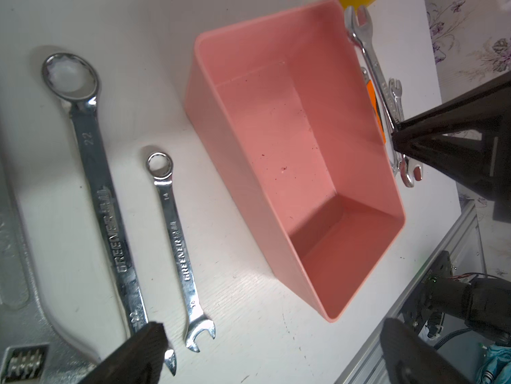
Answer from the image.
The gripper should point straight at the pink storage box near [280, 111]. How far must it move in each in-plane direction? Answer in a sentence. The move is 0.006 m to the right and 0.055 m up.
Is the small wrench near [198, 323] still farther away than 0.046 m along the line the tool tip is pointing? Yes
Tell me whether the small wrench near [198, 323] is left or right of the end effector. Tell me briefly. Left!
